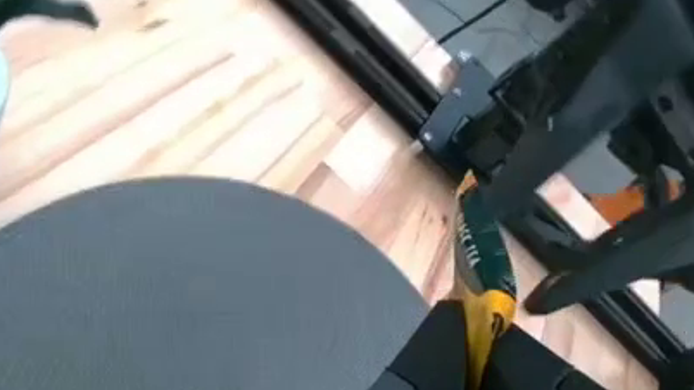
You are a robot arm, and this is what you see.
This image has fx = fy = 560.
The point at x=12, y=145 lies at roughly 35 cm from the camera.
Of the point at x=382, y=366 and the point at x=28, y=211, the camera is closer to the point at x=28, y=211.
The depth of the point at x=479, y=157 is 56 cm.
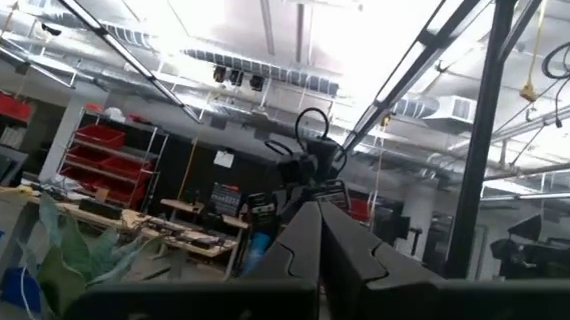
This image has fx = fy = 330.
The point at x=427, y=134 lies at roughly 477 cm from the camera.
Of the point at x=21, y=155 and the point at x=198, y=133, the camera is closer to the point at x=21, y=155.
The depth of the point at x=54, y=146 is 494 cm.
